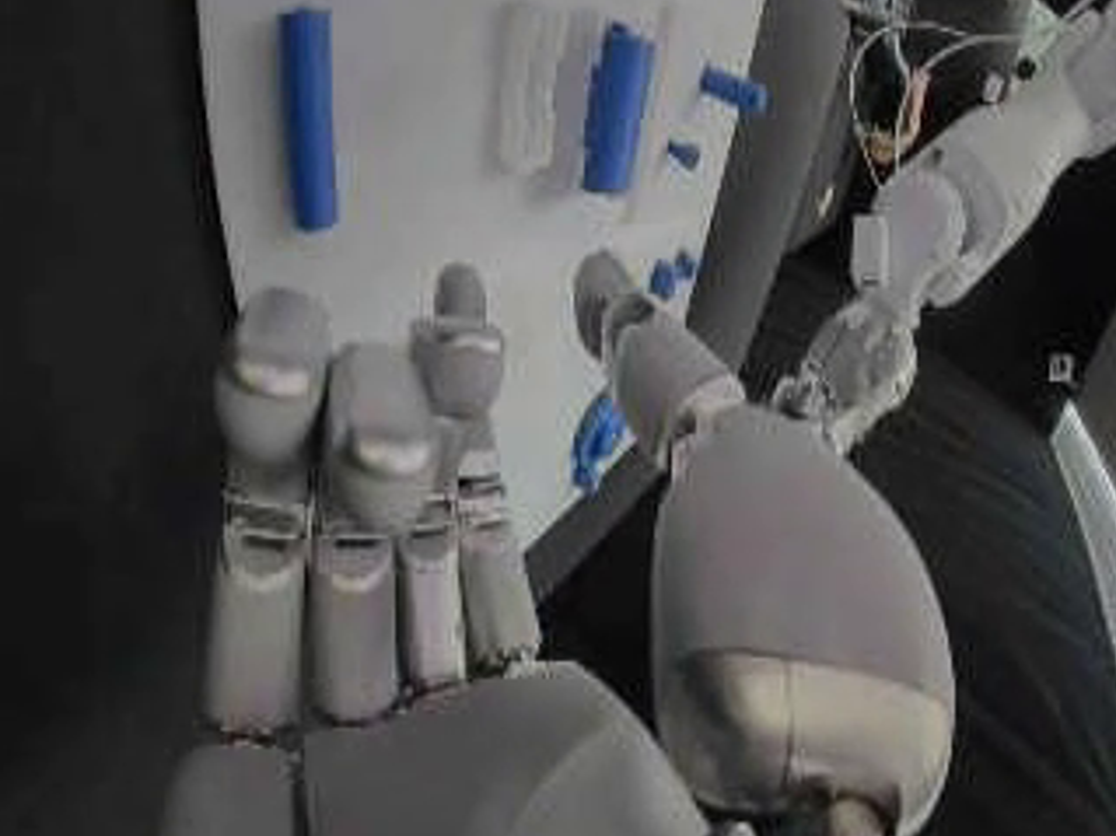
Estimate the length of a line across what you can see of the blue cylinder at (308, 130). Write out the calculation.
Actual span ≈ 4.9 cm
Edges: (304, 8), (312, 228)
Apparent span = sqrt((312 - 304)^2 + (228 - 8)^2) = 220 px
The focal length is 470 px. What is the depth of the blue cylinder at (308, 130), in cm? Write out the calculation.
Depth = focal length * actual span / apparent span = 470 * 4.9 / 220 = 10.5 cm
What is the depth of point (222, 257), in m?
0.12
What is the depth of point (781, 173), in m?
0.54
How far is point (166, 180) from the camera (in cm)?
9.9
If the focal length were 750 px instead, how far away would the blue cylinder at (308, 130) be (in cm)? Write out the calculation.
Depth = focal length * actual span / apparent span = 750 * 4.9 / 220 = 16.7 cm
